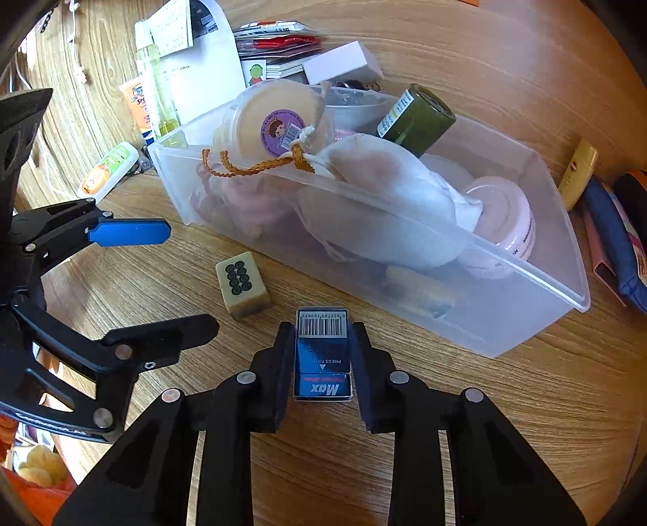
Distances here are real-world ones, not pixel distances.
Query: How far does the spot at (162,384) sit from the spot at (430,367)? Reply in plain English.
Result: Around 5.9 inches, point to point.
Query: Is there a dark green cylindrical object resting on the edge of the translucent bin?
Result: Yes, a dark green cylindrical object rests on the edge of the bin.
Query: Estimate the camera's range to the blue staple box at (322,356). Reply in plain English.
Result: The camera is 4.5 inches from the blue staple box at (322,356).
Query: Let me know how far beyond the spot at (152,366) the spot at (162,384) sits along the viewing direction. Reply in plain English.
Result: 1.3 inches behind.
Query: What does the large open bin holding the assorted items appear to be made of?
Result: The bin appears to be made of translucent plastic.
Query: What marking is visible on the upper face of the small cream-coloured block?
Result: The upper face of the block is marked with a cluster of dark dots.
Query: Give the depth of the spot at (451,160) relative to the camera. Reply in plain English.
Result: Roughly 7.3 inches.
